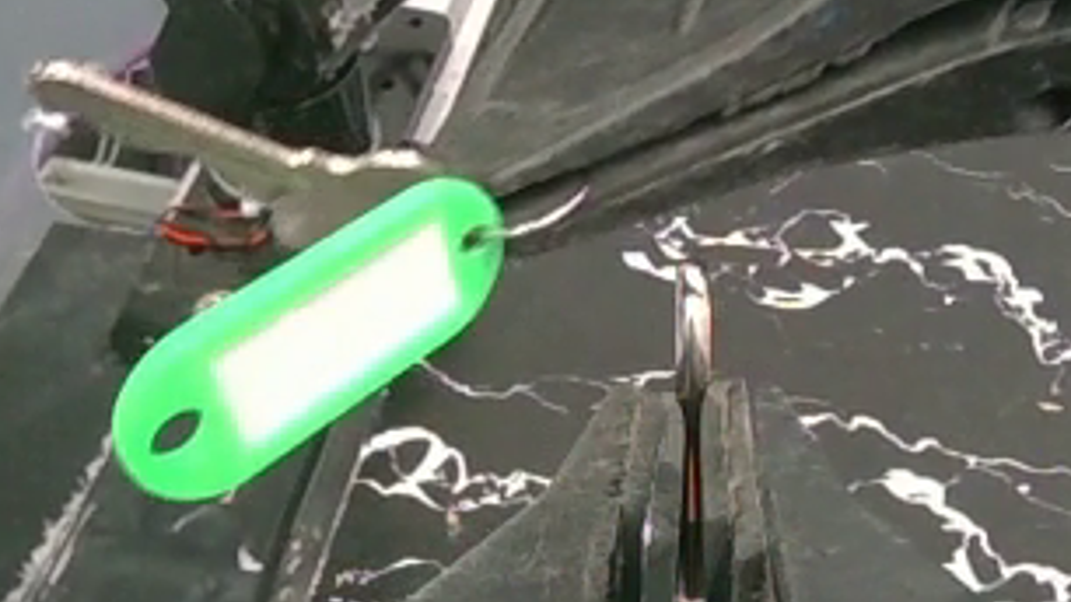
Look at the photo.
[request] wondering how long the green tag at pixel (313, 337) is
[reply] Roughly 48 mm.
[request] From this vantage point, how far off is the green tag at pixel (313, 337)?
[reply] Roughly 143 mm.
